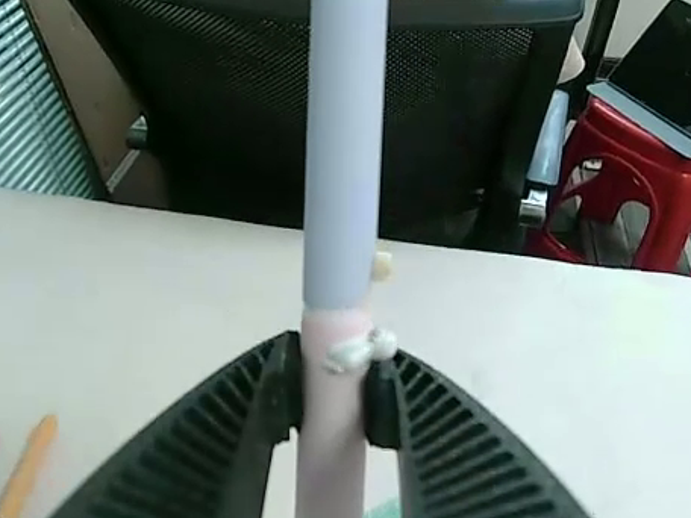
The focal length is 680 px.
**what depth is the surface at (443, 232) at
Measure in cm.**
79 centimeters

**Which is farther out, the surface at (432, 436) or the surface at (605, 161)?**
the surface at (605, 161)

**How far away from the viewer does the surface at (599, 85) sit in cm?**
136 centimeters

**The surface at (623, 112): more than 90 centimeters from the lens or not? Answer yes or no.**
yes

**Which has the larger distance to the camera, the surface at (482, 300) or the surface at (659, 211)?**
the surface at (659, 211)

